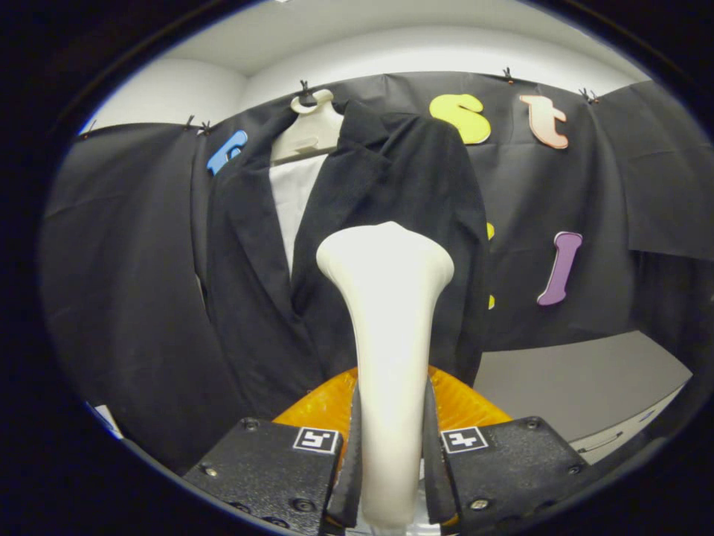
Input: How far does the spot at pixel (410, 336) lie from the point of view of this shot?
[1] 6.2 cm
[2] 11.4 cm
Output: [2]
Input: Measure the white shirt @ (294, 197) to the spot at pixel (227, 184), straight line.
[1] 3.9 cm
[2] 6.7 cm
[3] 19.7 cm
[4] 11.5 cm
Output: [4]
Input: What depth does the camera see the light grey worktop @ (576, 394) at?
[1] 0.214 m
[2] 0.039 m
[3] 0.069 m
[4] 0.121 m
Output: [1]
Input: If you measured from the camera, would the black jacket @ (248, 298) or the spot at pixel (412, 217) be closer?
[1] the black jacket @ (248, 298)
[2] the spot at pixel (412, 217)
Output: [2]
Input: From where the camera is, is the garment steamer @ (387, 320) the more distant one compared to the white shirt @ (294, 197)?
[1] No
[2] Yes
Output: [1]
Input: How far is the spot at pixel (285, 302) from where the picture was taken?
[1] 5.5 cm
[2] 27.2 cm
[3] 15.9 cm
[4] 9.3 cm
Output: [2]
